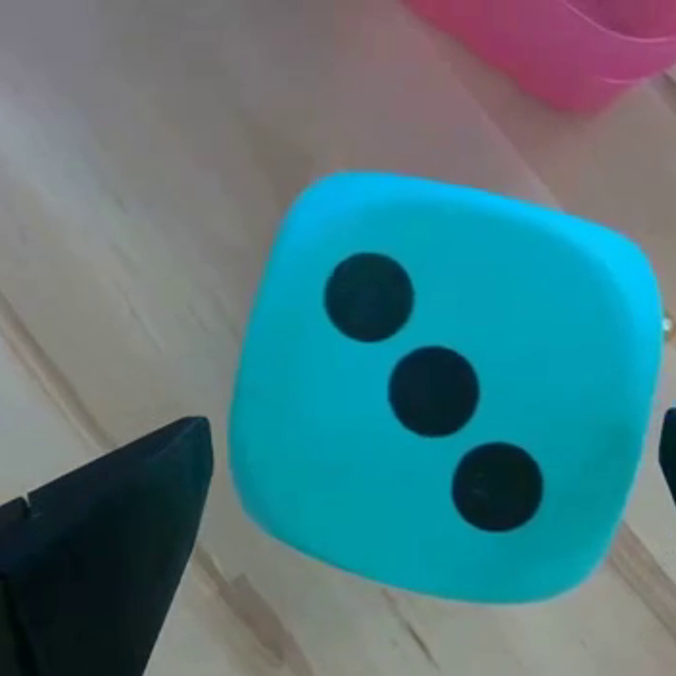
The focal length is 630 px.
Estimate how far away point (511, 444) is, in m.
0.118
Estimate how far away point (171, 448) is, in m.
0.090
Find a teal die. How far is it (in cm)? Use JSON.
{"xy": [444, 390], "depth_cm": 11.9}
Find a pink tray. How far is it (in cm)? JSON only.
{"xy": [577, 48], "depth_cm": 14.1}
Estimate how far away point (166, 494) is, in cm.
8.8
